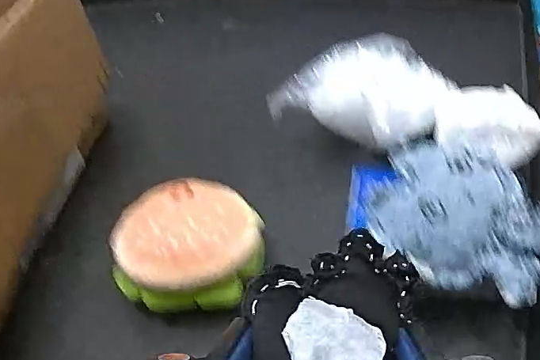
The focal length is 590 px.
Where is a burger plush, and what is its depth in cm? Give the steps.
Position in the image: (184, 243)
Edge pixels: (184, 178), (190, 310)
Size in the image = sqrt((190 - 184)^2 + (310 - 178)^2) = 132 px
True size ≈ 5.4 cm
Depth = focal length * true size / size in the image = 590 * 5.4 / 132 = 24.1 cm
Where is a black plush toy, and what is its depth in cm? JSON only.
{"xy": [330, 350], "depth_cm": 12.2}
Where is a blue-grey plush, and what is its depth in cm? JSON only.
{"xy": [458, 216], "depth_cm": 20.2}
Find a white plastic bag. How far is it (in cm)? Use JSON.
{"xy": [366, 92], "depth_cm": 25.5}
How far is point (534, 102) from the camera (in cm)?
27.3
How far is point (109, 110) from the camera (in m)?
0.33
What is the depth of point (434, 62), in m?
0.32
